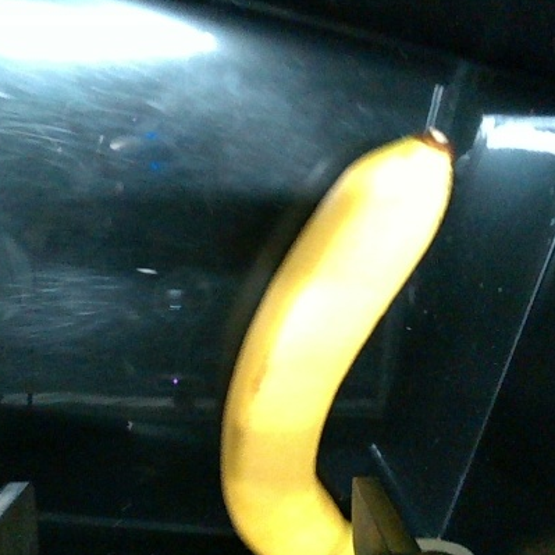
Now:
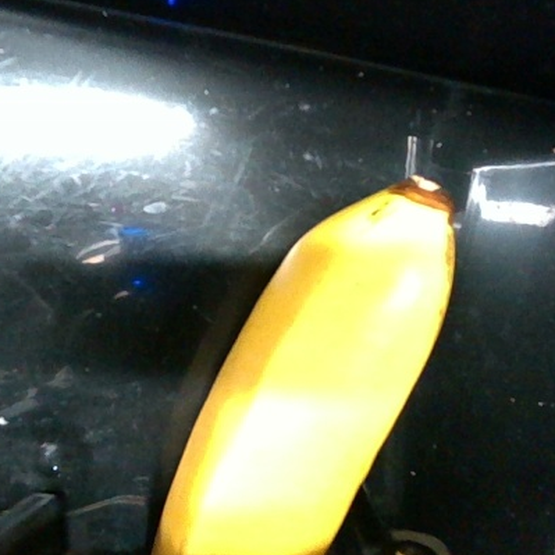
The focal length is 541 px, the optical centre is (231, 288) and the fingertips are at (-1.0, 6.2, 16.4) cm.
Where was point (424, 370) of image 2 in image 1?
[420, 263]
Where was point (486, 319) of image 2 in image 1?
[470, 228]
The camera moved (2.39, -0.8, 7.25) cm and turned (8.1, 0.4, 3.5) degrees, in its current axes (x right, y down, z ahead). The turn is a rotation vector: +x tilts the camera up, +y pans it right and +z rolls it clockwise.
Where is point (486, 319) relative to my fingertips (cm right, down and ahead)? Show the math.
In image 1: (470, 228)
Lens distortion: small
Corrected for the turn = (470, 228) rotated by (-8.1, -0.4, -3.5) degrees = (462, 291)
Shift in y = 291 - 319 = -28 px
Pixels from centre = 291 - 288 = 3 px
Depth = (focal length * move down - pixels from centre * move ahead) / shift = (541 * (-0.8) - 3 * 7.25) / (-28) = (-432.8 - 21.75) / (-28) = -454.55 / (-28) = 16.2 cm
Right of the camera = (x - centre x) * depth / focal length = (486 - 231) * 16.2 / 541 = 7.6 cm
Down from the camera = (y - centre y) * depth / focal length = (319 - 288) * 16.2 / 541 = 0.9 cm
From the fingertips = (right, down, depth) - fingertips = (7.6, 0.9, 16.2) - (-1.0, 6.2, 16.4) = (8.6, -5.3, -0.2) cm
Is that point where the fingertips would close? no
